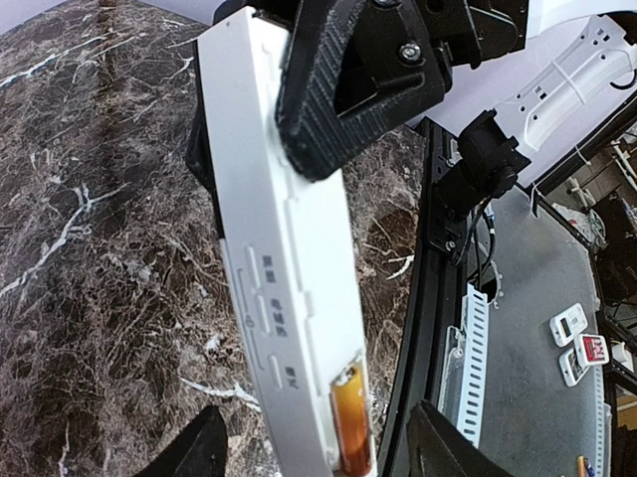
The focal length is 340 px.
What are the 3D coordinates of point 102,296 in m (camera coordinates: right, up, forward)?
(-0.166, -0.045, 0.236)

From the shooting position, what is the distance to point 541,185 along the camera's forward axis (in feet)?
1.96

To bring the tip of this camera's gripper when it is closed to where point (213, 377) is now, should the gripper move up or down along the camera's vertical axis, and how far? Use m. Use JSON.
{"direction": "down", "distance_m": 0.052}

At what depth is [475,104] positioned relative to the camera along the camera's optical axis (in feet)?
1.84

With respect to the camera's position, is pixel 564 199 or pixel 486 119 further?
pixel 564 199

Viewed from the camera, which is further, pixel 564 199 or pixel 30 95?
pixel 564 199

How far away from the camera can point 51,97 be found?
0.989 ft

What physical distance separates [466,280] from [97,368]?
16.34 inches

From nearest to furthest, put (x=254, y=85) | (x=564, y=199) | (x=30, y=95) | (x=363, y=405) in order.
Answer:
(x=254, y=85), (x=363, y=405), (x=30, y=95), (x=564, y=199)

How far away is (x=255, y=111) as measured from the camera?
0.07 metres

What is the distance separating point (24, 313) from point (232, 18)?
27.1 cm

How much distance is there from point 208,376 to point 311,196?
217 millimetres

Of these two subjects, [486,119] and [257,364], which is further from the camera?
[486,119]

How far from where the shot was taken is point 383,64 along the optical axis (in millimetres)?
98

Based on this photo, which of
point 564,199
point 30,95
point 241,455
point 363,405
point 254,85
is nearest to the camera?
point 254,85

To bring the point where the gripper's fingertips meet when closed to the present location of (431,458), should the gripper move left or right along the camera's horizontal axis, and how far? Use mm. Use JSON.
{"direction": "right", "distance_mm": 24}

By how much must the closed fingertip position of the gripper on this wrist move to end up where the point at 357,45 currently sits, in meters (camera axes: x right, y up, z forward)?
(0.013, 0.115, 0.002)

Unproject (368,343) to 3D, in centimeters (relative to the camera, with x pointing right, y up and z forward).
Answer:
(5.5, -9.8, 31.0)

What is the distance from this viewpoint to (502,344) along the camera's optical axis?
0.38 meters

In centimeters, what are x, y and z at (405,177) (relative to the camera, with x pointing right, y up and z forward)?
(13.5, 8.9, 46.6)

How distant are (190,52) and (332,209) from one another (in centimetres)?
48.1

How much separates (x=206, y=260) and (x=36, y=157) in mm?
215

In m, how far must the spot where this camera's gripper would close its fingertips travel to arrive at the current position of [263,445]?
0.18

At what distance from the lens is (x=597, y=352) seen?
1.346 feet

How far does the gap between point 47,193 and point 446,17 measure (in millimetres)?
335

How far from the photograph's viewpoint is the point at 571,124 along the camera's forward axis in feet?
1.60

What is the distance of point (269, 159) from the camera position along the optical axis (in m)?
0.07
